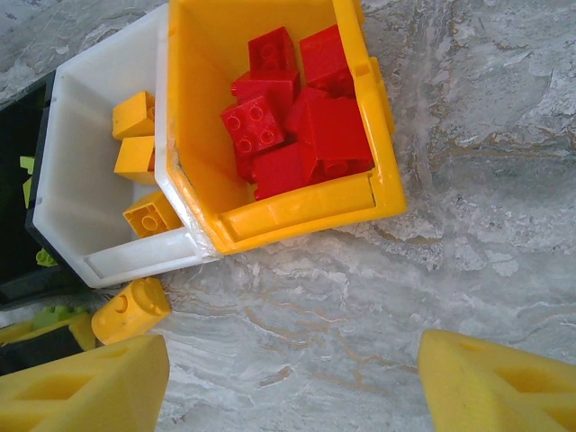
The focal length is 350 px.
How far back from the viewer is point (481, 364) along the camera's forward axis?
0.070 meters

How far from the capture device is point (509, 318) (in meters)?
0.179

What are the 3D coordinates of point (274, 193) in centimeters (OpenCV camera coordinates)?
(-0.9, -1.4, 21.8)

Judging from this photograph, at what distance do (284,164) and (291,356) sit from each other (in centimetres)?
12.2

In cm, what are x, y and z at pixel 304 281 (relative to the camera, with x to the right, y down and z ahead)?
(1.0, 4.3, 23.2)

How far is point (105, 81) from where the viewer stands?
295mm

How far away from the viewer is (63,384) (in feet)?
0.234

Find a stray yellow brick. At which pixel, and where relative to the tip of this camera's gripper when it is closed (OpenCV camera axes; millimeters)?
[132,308], offset (-114, 31, 159)

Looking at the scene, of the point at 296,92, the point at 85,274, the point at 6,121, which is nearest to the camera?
the point at 296,92

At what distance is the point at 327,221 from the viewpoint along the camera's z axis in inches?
7.91

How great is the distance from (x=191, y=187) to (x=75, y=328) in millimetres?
161

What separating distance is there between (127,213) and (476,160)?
24.9 centimetres

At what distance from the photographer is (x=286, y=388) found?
21.7 centimetres

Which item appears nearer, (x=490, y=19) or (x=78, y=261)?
(x=490, y=19)

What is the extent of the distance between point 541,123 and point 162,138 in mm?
220

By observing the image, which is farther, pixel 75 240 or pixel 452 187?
pixel 75 240

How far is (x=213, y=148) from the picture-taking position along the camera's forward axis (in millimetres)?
234

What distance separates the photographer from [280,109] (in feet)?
0.760
